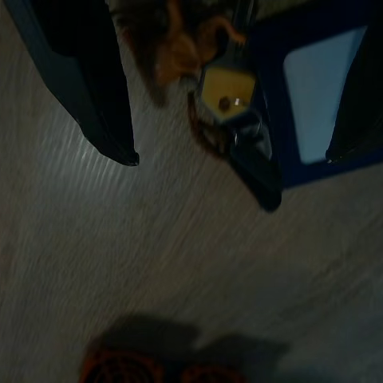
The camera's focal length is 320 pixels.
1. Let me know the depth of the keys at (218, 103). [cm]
12.1 cm
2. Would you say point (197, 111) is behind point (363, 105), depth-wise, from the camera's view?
yes
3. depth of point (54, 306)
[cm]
20.7 cm
